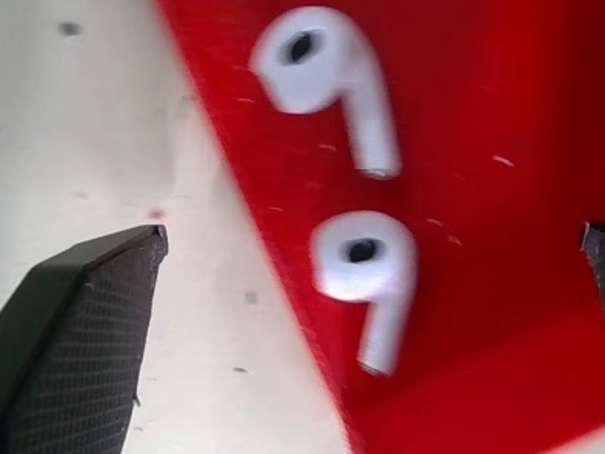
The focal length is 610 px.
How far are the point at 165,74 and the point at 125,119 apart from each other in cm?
1.1

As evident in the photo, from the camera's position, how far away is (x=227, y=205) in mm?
120

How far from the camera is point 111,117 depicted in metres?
0.116

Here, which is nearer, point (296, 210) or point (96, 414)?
point (96, 414)

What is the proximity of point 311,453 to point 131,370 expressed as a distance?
5.6 centimetres

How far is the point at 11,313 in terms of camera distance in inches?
2.80

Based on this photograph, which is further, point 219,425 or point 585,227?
point 219,425

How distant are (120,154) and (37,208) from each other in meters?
0.019

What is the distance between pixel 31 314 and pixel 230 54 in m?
0.061

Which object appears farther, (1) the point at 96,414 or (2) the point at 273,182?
(2) the point at 273,182

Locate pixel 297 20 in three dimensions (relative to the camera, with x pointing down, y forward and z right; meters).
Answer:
(-0.037, 0.106, -0.001)

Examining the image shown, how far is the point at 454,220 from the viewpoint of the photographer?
117mm

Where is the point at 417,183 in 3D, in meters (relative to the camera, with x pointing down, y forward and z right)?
(-0.009, 0.117, 0.023)

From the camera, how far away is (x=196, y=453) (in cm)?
13.2

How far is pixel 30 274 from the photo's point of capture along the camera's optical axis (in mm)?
77

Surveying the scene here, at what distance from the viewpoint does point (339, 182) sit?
11.7cm

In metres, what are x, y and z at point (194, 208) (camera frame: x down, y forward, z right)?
(-0.004, 0.120, -0.021)

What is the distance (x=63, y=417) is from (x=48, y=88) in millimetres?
68

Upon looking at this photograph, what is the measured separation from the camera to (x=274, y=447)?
132 mm

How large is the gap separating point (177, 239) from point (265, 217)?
0.70 inches

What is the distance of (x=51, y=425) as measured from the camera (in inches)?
2.66
